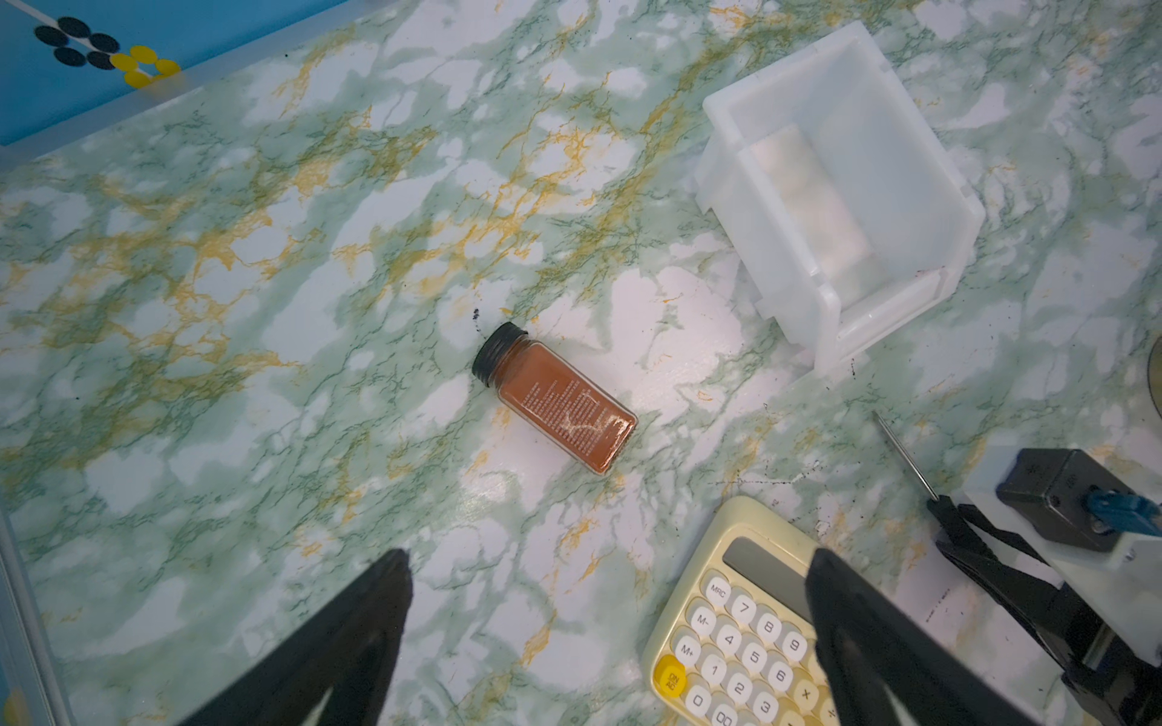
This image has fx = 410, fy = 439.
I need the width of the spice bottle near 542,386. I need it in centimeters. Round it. 4
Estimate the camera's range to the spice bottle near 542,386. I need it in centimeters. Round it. 25
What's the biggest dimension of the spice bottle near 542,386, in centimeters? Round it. 10
